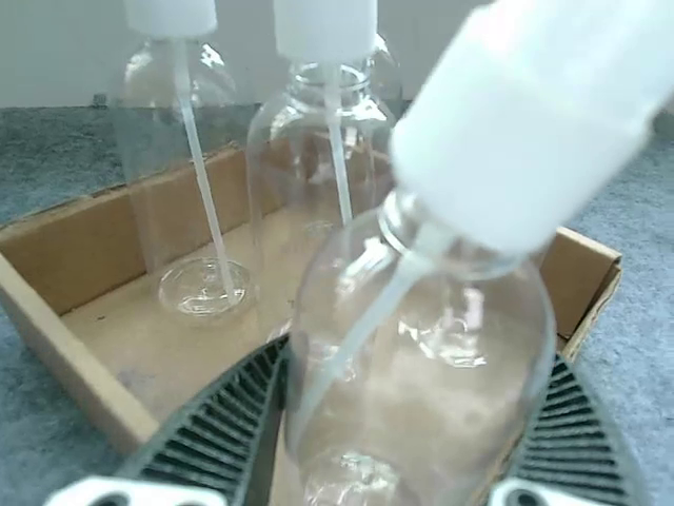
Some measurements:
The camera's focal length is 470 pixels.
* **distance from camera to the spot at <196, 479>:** 0.075 m
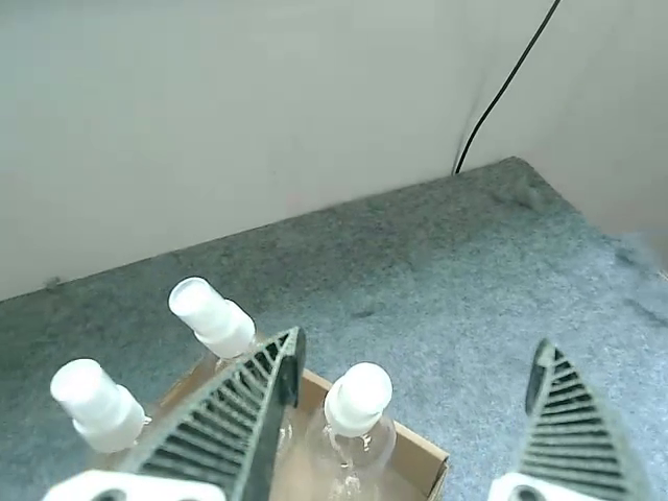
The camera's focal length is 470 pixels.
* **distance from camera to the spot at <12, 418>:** 0.306 m
